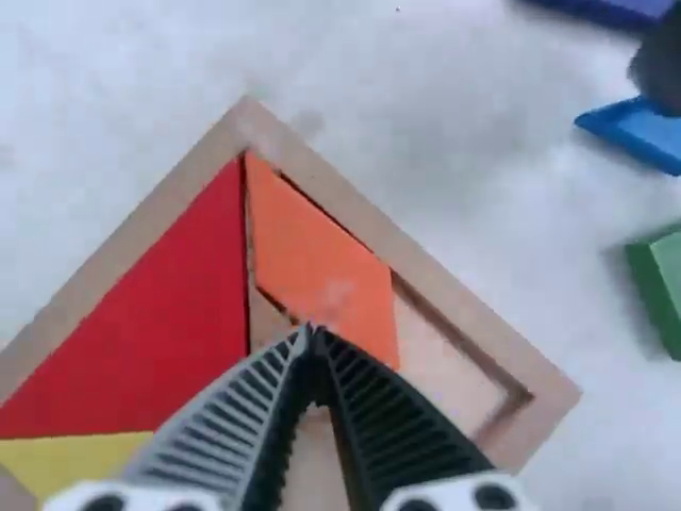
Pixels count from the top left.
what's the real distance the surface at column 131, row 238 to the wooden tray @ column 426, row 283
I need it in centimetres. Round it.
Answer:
My estimate is 8 cm.
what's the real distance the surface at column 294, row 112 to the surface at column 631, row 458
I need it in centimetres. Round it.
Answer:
My estimate is 13 cm.
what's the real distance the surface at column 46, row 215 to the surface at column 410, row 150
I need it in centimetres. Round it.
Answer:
My estimate is 10 cm.
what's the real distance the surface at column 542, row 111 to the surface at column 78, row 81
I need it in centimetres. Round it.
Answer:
My estimate is 13 cm.
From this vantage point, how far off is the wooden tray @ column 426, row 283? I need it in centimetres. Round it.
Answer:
It's roughly 12 cm from the lens.
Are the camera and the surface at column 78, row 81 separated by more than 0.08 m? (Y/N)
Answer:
Y
